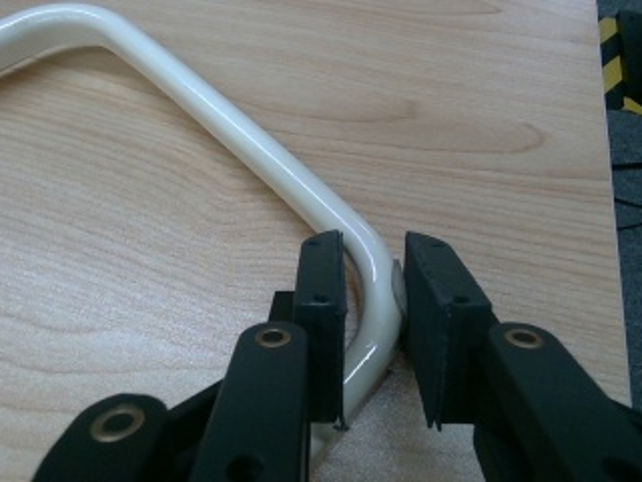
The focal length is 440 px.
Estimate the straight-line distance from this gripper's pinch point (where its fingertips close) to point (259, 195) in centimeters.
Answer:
4.0

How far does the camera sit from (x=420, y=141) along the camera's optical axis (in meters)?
0.14

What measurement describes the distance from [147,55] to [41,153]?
0.04 metres

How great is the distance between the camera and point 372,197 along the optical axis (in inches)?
5.09

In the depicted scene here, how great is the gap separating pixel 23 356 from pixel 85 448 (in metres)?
0.07

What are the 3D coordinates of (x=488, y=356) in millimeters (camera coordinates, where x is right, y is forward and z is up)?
(26, 67, -18)

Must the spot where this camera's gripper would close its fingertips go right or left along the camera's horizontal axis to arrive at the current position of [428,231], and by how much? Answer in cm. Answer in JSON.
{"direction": "right", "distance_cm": 1.9}

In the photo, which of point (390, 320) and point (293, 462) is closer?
point (293, 462)

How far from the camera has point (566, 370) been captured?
0.06m

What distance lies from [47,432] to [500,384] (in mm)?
98

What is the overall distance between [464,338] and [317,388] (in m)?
0.03

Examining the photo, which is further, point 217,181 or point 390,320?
point 217,181

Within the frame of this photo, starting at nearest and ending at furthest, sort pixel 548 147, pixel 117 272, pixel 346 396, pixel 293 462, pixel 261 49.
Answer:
pixel 293 462, pixel 346 396, pixel 117 272, pixel 548 147, pixel 261 49

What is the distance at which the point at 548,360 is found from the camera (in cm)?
6.1

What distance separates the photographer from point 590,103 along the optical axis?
147 millimetres

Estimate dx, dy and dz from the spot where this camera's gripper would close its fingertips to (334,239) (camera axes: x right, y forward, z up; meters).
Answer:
(-0.009, -0.018, 0.007)

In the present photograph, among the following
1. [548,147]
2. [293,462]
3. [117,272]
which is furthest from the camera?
[548,147]

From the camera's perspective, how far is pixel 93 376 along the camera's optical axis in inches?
4.15

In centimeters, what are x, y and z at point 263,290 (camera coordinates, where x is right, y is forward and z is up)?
(-1.5, 11.5, -1.3)

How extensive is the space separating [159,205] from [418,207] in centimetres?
7.5

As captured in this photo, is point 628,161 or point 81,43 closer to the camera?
point 81,43

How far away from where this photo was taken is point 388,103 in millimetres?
147

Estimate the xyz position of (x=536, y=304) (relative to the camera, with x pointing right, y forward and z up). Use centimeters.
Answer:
(5.7, 11.4, -1.7)

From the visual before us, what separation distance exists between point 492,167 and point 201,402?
110mm

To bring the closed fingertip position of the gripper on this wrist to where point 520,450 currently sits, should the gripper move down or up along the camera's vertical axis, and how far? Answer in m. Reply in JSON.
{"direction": "down", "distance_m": 0.023}

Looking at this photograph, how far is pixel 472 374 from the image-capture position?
7.4 cm

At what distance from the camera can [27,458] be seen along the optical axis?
0.319 ft
